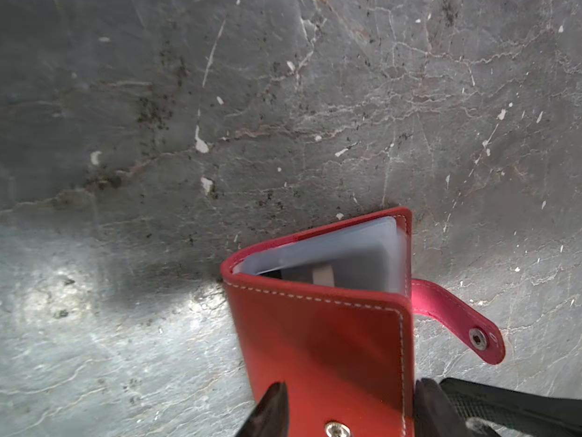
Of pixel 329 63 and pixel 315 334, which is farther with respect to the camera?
pixel 329 63

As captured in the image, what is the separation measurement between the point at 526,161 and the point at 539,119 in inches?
0.96

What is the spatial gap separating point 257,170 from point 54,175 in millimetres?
57

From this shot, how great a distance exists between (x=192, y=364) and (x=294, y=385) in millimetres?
44

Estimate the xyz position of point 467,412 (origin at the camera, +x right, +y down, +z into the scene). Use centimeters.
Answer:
(6.2, 6.4, 10.0)

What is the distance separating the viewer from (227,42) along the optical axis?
0.11 meters

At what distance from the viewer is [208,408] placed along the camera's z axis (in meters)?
0.14

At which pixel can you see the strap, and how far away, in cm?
(456, 317), 14.1 cm

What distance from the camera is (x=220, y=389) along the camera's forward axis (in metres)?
0.14

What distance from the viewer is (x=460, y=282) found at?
183mm

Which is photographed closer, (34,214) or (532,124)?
(34,214)

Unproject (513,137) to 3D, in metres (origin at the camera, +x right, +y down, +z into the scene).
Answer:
(0.132, -0.045, 0.166)

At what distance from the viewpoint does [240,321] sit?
115mm

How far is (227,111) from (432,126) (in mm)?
94

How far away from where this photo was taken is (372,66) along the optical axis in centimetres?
12.5

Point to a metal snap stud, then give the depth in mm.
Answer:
(336,432), 107 mm

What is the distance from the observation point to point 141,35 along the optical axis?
0.10 m

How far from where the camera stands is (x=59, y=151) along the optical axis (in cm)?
10.2

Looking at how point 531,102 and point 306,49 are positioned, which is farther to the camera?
point 531,102
